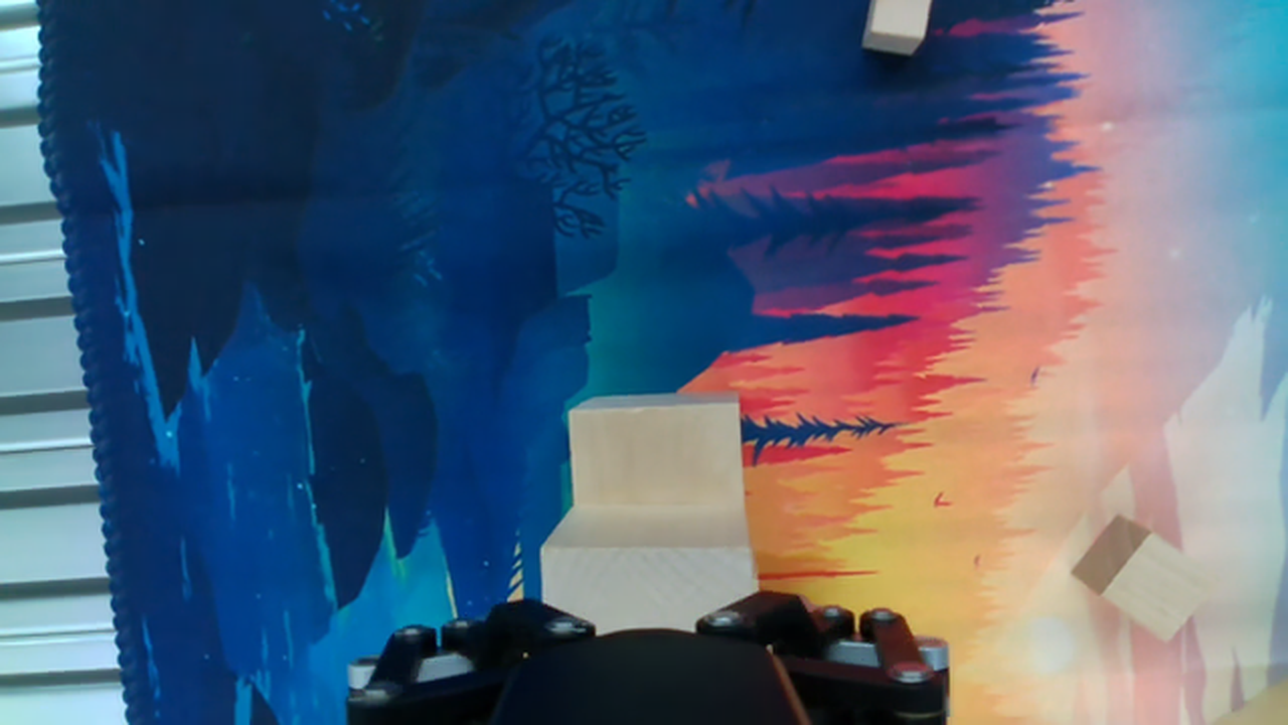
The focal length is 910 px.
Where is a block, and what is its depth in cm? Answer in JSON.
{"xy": [1134, 566], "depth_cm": 33.0}
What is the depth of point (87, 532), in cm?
38.9
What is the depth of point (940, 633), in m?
0.366
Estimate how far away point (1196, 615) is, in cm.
35.8
